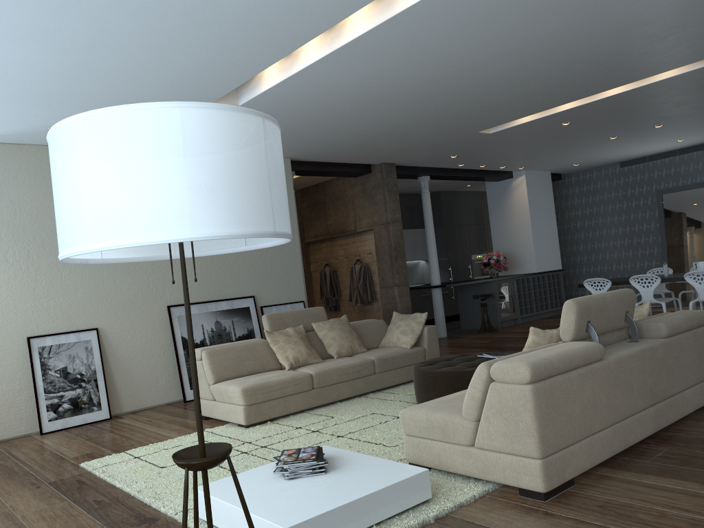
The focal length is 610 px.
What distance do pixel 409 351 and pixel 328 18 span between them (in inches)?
145

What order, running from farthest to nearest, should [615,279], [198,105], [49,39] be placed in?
1. [615,279]
2. [49,39]
3. [198,105]

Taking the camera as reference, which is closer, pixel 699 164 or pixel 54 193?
pixel 54 193

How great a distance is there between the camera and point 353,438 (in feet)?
15.0

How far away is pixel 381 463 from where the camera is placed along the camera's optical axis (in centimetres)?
335

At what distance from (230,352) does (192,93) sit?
8.00 feet

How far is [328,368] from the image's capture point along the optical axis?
234 inches

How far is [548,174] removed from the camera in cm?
1273

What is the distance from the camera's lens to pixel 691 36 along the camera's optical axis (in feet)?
17.5

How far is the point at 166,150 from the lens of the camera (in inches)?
62.3

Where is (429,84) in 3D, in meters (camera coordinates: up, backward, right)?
(1.73, -5.90, 0.75)

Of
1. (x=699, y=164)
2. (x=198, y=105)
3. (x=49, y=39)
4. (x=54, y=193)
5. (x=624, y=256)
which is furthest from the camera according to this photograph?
(x=624, y=256)

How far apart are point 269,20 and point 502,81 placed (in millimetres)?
2845

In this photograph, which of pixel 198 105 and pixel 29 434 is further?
pixel 29 434

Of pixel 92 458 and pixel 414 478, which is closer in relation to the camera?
pixel 414 478

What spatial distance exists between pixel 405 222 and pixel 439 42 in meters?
8.92

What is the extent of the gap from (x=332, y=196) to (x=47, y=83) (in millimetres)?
6299

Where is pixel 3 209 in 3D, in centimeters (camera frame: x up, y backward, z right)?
(56, -621, -355)

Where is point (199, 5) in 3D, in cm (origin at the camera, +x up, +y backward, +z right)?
(160, -376, -94)

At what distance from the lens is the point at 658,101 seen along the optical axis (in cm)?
761

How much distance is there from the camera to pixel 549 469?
3058mm

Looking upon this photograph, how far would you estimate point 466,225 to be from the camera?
14.4 metres

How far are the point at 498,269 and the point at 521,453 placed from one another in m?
8.90
